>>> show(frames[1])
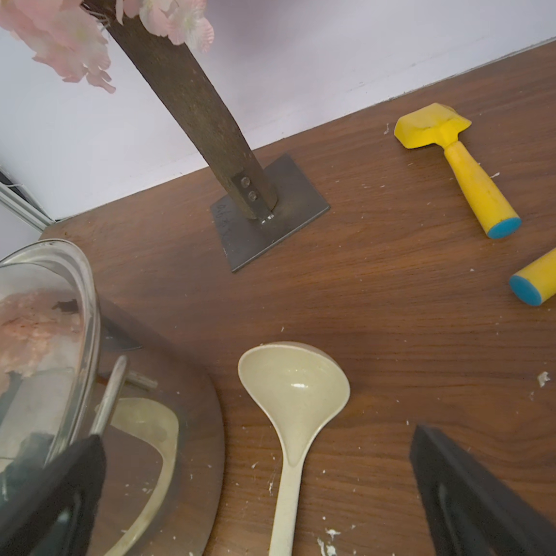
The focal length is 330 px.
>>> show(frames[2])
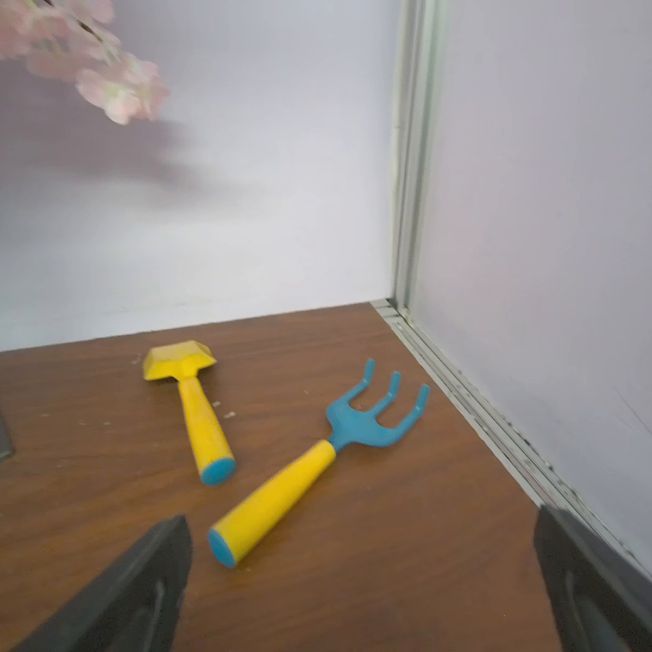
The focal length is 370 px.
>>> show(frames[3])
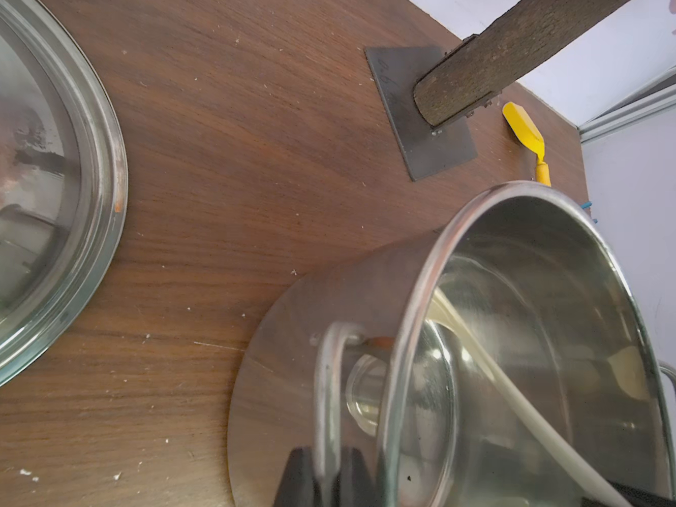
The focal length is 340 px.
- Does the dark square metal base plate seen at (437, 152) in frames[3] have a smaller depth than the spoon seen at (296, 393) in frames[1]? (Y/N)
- N
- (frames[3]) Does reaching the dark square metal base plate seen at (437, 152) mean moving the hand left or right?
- Right
